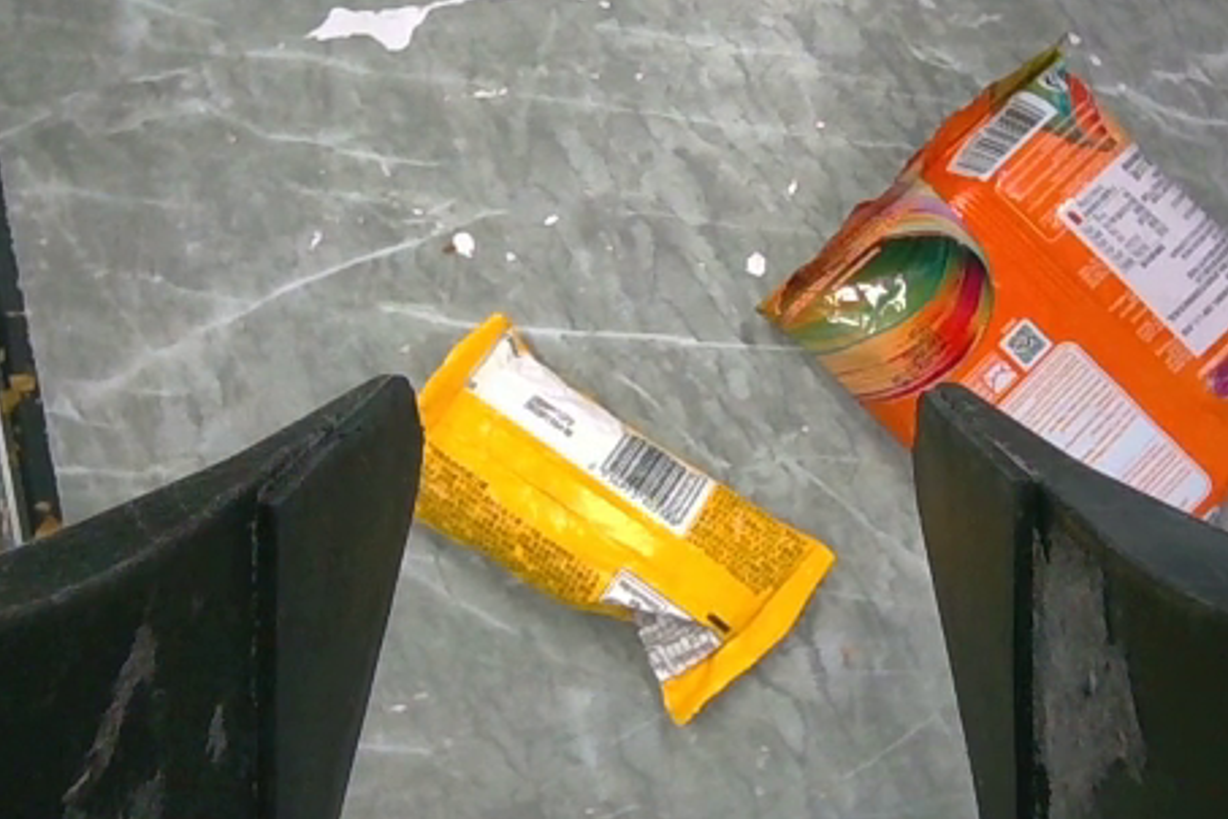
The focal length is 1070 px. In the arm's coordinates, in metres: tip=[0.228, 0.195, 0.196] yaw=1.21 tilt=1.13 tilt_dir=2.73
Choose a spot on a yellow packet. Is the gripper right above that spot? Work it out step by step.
Yellow packet: at (538, 481)
Spot straight below the gripper: (640, 467)
Error right in the picture ≈ -0.029 m
Error up in the picture ≈ -0.005 m
Picture right, in the arm's axes = (cos(yaw), sin(yaw)) = (cos(1.21), sin(1.21)) = (0.353, 0.936)
Picture up, in the arm's axes = (-sin(yaw), cos(yaw)) = (-0.936, 0.353)
Move = error right × picture right + error up × picture up = -0.029 × (0.353, 0.936) + (-0.005) × (-0.936, 0.353) = (-0.006, -0.029) m
Goal = tip + move = (0.228, 0.195) + (-0.006, -0.029) = (0.222, 0.166) m
Length of the move = √((-0.006)² + (-0.029)²) = 0.030 m
Lined up (within 0.02 m)? 0.030 ≥ 0.02, so no
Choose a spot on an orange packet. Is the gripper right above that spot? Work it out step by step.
Orange packet: at (1031, 267)
Spot straight below the gripper: (640, 467)
Error right in the picture ≈ 0.118 m
Error up in the picture ≈ 0.059 m
Picture right, in the arm's axes = (cos(yaw), sin(yaw)) = (cos(1.21), sin(1.21)) = (0.353, 0.936)
Picture up, in the arm's axes = (-sin(yaw), cos(yaw)) = (-0.936, 0.353)
Move = error right × picture right + error up × picture up = 0.118 × (0.353, 0.936) + 0.059 × (-0.936, 0.353) = (-0.014, 0.131) m
Goal = tip + move = (0.228, 0.195) + (-0.014, 0.131) = (0.214, 0.326) m
Length of the move = √((-0.014)² + 0.131²) = 0.132 m
Lined up (within 0.02 m)? 0.132 ≥ 0.02, so no
